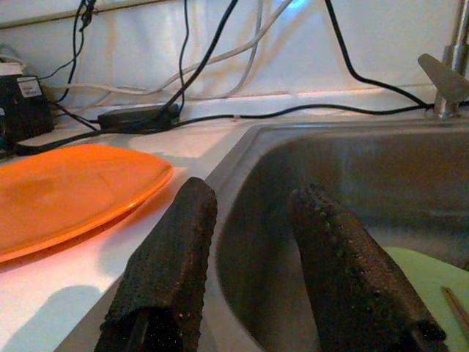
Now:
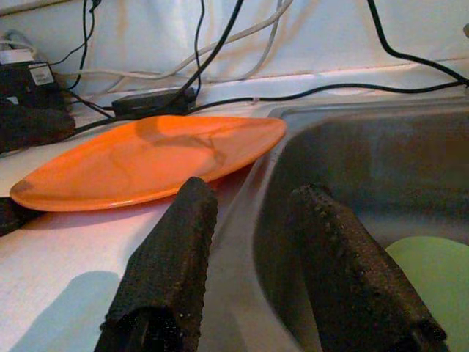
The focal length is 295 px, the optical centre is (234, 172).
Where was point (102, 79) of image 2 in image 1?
[89, 93]
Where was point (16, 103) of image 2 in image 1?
[2, 114]
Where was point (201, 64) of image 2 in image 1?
[185, 82]
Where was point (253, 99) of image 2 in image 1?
[234, 116]
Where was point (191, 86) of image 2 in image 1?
[175, 103]
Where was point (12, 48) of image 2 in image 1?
[2, 61]
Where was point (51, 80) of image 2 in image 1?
[39, 93]
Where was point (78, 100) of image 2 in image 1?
[64, 113]
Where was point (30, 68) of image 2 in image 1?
[18, 81]
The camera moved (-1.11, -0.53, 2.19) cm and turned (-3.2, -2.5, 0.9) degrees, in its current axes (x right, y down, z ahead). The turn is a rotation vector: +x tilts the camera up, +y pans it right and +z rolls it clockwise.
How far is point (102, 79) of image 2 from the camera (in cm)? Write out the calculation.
Match in image 1: (89, 93)
Lens distortion: small
Without the rotation = (89, 93) rotated by (3.2, 2.5, -0.9) degrees = (101, 79)
Disparity in x = 101 − 102 = -1 px, too small to triangulate
Estimated depth ≈ 56.6 cm
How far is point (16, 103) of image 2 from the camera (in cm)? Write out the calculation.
Match in image 1: (2, 114)
Lens distortion: small
Without the rotation = (2, 114) rotated by (3.2, 2.5, -0.9) degrees = (19, 102)
Disparity in x = 19 − 16 = 3 px, too small to triangulate
Estimated depth ≈ 49.9 cm
